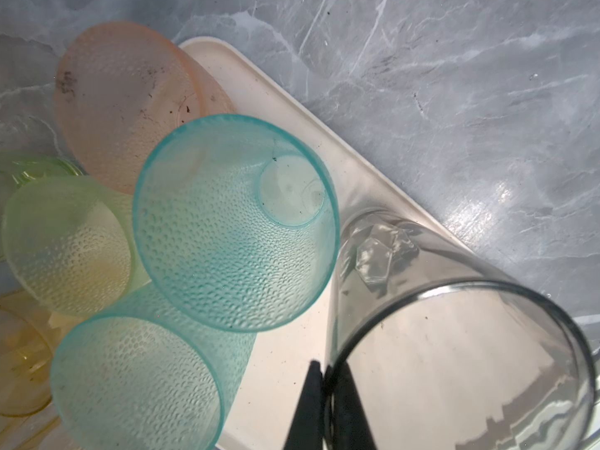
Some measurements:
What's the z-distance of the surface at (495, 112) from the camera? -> 18.3 cm.
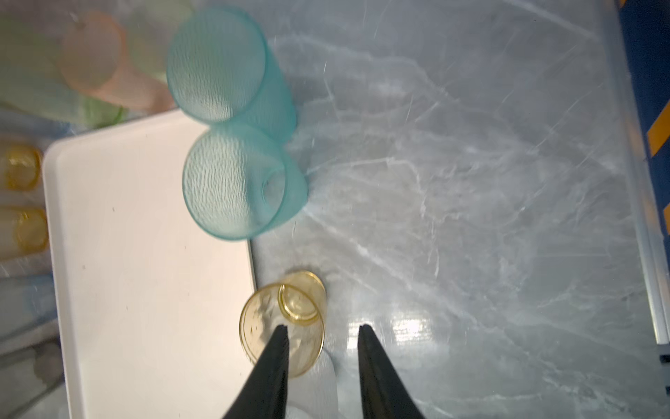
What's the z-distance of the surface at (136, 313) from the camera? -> 29.9 cm.
